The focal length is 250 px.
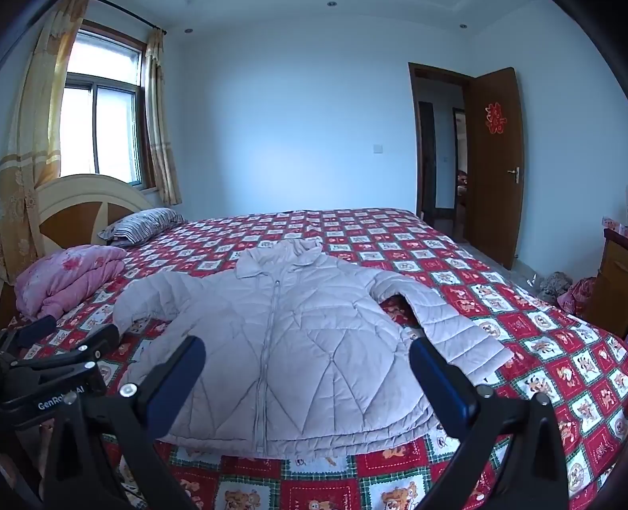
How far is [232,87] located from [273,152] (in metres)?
0.849

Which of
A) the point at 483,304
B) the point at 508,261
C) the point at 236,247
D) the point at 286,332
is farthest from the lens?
the point at 508,261

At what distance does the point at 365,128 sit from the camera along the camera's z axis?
2.117m

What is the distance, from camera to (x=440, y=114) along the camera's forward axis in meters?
2.919

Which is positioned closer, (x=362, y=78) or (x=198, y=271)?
(x=198, y=271)

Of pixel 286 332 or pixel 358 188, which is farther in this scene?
pixel 358 188

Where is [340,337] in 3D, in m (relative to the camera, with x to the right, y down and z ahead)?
(0.040, 0.121, 0.343)

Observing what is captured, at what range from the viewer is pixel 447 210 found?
11.308 feet

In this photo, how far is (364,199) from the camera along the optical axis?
7.725ft

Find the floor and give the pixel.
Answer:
[520, 280]

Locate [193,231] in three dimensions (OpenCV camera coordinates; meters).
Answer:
(-0.725, -0.151, 1.341)

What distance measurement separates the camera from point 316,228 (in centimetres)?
116.6

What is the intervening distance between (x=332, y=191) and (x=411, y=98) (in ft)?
4.356

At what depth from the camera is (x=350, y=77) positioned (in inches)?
75.00

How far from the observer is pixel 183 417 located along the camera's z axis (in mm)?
229

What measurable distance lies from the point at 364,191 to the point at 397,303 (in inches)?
78.55

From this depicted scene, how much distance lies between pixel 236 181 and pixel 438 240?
1975 millimetres

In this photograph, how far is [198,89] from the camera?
1.867 meters
